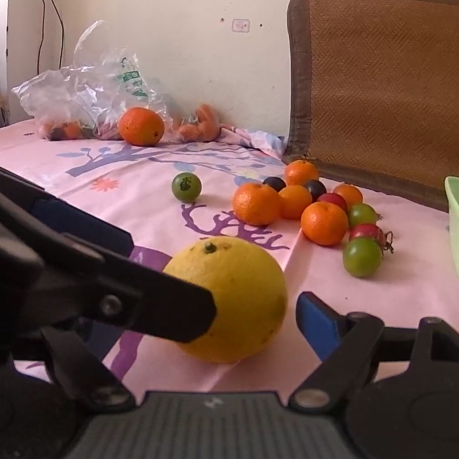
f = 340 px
versus the large round yellow citrus fruit seen at (x=245, y=281), the orange seen at (x=324, y=221) in camera depth: farther
the green tomato seen at (x=186, y=184) is the destination; in depth from the camera, the large round yellow citrus fruit seen at (x=245, y=281) goes farther
In the frame, the large round yellow citrus fruit seen at (x=245, y=281) relative to the orange seen at (x=324, y=221) is on the left.
The vertical direction in the picture that takes the green tomato seen at (x=186, y=184) to the large round yellow citrus fruit seen at (x=245, y=281) is down.
The green tomato seen at (x=186, y=184), compared to the orange seen at (x=324, y=221), appears on the left side in the image.
